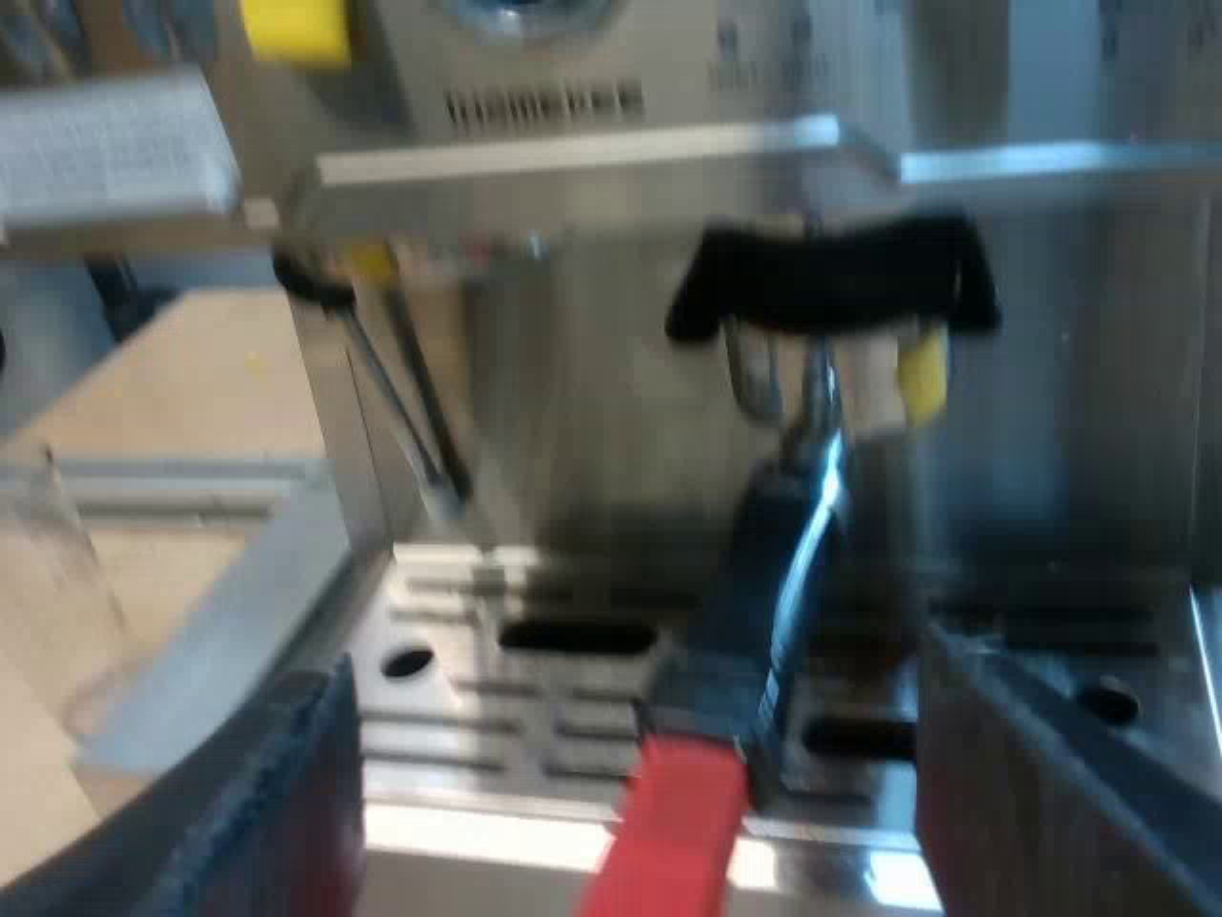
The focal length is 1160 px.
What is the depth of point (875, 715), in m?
0.348
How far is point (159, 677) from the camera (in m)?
0.431
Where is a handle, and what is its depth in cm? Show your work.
Position in the image: (919, 266)
Opposite edges: (682, 285), (989, 273)
Apparent span = sqrt((989 - 682)^2 + (285 - 273)^2) = 307 px
True span ≈ 7.4 cm
Distance = focal length * true span / apparent span = 1160 * 7.4 / 307 = 28.0 cm
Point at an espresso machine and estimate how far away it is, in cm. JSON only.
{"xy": [587, 138], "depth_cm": 21.9}
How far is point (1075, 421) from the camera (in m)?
0.358
